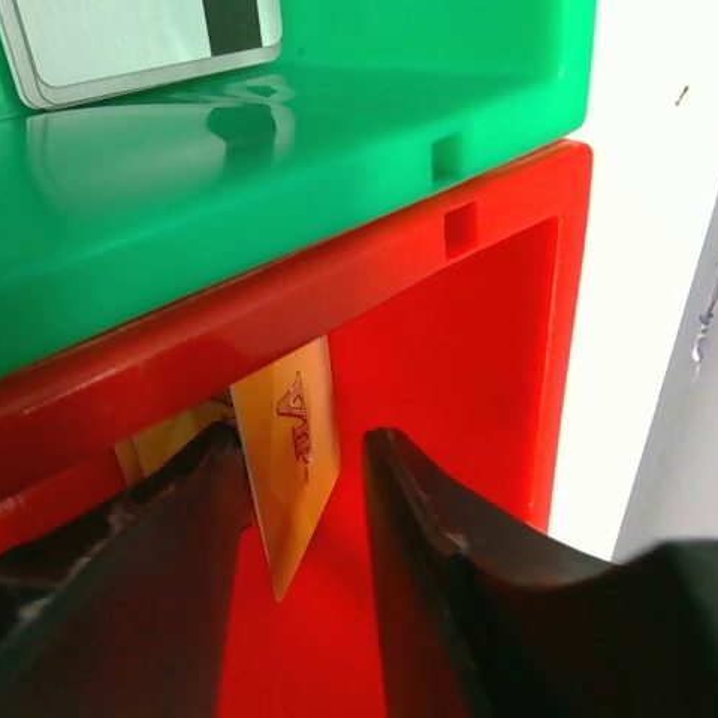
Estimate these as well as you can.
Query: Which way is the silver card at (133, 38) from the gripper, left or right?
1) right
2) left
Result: 2
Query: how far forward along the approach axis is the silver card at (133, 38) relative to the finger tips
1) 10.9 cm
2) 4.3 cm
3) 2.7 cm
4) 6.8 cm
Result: 2
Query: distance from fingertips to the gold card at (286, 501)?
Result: 1.6 cm.
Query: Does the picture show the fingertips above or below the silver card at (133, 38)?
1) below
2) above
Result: 1
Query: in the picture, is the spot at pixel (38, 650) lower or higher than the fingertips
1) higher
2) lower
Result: 2
